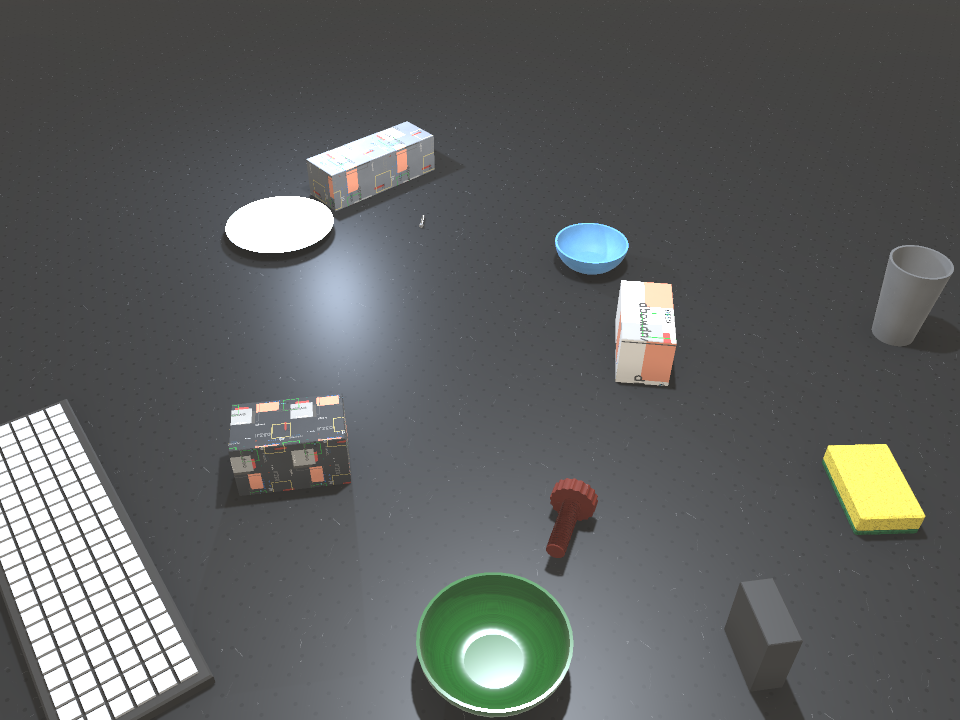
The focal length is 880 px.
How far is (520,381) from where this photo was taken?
1.091m

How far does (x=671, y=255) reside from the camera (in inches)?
51.35

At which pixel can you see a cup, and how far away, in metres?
(909, 292), 1.089 metres

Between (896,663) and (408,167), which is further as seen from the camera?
(408,167)

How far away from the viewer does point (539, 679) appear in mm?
781

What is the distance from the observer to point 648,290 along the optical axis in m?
1.120

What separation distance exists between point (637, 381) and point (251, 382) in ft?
1.556

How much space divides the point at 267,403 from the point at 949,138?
4.374 feet

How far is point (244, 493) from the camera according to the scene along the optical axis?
94.6 centimetres

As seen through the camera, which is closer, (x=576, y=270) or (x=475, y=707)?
(x=475, y=707)

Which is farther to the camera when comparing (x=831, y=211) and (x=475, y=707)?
(x=831, y=211)

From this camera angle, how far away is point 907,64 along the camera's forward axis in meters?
1.853

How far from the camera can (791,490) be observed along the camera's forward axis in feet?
3.155

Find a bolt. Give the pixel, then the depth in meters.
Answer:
(569, 510), 0.896 meters

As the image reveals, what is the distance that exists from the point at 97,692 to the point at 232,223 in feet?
2.478

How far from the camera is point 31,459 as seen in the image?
0.962 metres

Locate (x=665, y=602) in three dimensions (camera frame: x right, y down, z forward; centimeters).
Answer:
(17.9, 23.4, 85.3)

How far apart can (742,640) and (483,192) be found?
2.834 ft

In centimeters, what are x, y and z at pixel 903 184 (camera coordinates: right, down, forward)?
(70.4, -29.2, 147.0)
